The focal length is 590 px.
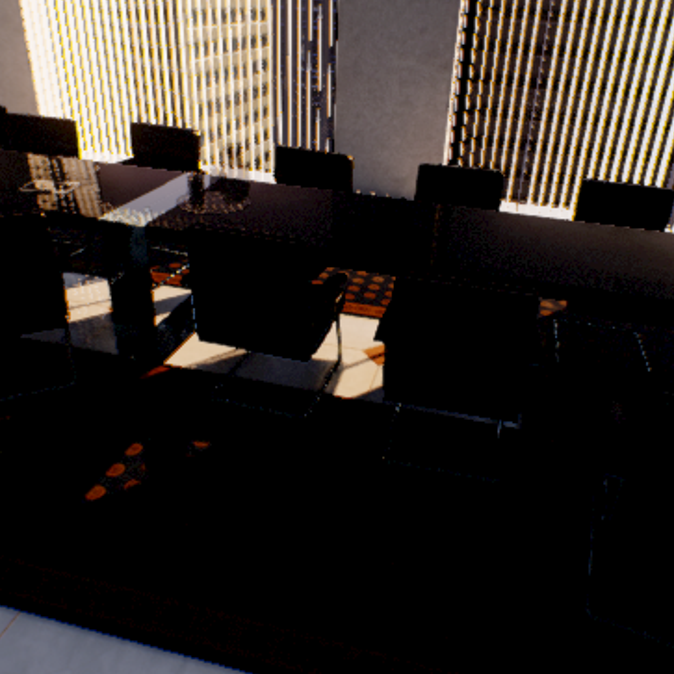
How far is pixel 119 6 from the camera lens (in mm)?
63265

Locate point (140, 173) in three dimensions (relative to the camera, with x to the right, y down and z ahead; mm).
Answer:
(-1073, -929, 3275)

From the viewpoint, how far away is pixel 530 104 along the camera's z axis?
54988 mm

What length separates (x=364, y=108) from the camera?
4.94 meters

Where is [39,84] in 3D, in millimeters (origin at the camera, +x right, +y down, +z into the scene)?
(-2878, -2512, 5756)

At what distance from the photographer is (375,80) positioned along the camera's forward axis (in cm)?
479

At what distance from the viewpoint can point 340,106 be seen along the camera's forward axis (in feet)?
16.4

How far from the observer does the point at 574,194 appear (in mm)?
58155

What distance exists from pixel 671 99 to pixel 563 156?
10776mm

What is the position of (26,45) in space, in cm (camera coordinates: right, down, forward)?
(-290, -279, 551)

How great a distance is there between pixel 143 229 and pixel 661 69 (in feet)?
203

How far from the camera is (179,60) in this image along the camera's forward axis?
212 ft

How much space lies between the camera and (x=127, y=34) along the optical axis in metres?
64.7

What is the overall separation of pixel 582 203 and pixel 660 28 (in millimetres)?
59952

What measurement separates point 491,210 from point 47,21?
513 centimetres

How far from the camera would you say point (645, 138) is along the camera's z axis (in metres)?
53.6
